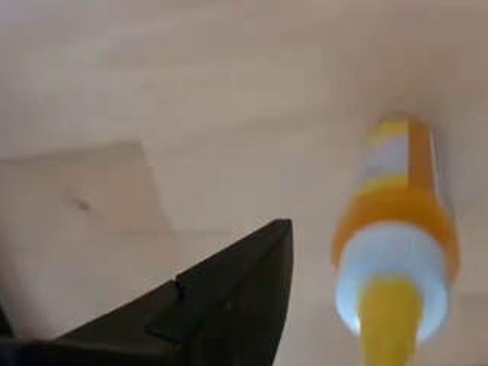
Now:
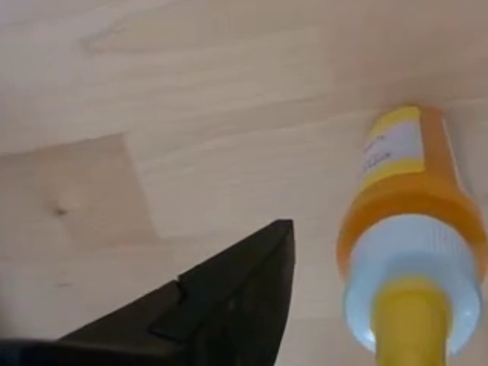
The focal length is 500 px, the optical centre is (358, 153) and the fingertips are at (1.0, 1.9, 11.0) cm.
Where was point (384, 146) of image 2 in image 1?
[375, 159]
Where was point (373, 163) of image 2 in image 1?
[364, 173]
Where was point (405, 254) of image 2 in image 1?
[387, 256]
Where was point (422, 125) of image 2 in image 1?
[410, 141]
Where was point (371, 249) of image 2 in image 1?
[359, 251]
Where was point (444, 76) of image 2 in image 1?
[432, 92]
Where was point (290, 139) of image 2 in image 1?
[291, 145]
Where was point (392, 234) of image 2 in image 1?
[377, 238]
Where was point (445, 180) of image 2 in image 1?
[425, 193]
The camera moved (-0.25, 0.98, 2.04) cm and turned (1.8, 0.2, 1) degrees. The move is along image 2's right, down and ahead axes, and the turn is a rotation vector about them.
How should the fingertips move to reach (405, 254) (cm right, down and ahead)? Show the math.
Match in image 1: (387, 256)
Lens distortion: small
Corrected for the turn = (387, 256) rotated by (-1.8, -0.2, -1) degrees = (387, 272)
Disparity in x = 387 - 405 = -18 px
Pixels from centre = 387 - 358 = 29 px
Depth = (focal length · move right - pixels from centre · move ahead) / disparity = (500 · (-0.25) - 29 · 2.04) / (-18) = (-125 - 59.16) / (-18) = -184.16 / (-18) = 10.2 cm
Right of the camera = (x - centre x) · depth / focal length = (405 - 358) · 10.2 / 500 = 1.0 cm
Down from the camera = (y - centre y) · depth / focal length = (254 - 153) · 10.2 / 500 = 2.1 cm
From the fingertips = (right, down, depth) - fingertips = (1.0, 2.1, 10.2) - (1.0, 1.9, 11.0) = (0.0, 0.2, -0.8) cm
Is that point where the fingertips would close? yes
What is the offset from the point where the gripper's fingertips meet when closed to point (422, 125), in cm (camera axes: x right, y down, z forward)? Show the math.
Match in image 1: (410, 141)
Lens distortion: small
Corrected for the turn = (410, 141) rotated by (-1.8, -0.2, -1) degrees = (408, 156)
Disparity in y = 156 - 125 = 31 px
Pixels from centre = 156 - 153 = 3 px
Depth = (focal length · move down - pixels from centre · move ahead) / disparity = (500 · 0.98 - 3 · 2.04) / 31 = (490 - 6.12) / 31 = 483.88 / 31 = 15.6 cm
Right of the camera = (x - centre x) · depth / focal length = (422 - 358) · 15.6 / 500 = 2.0 cm
Down from the camera = (y - centre y) · depth / focal length = (125 - 153) · 15.6 / 500 = -0.9 cm
From the fingertips = (right, down, depth) - fingertips = (2.0, -0.9, 15.6) - (1.0, 1.9, 11.0) = (1.0, -2.8, 4.6) cm
Is that point where the fingertips would close? no
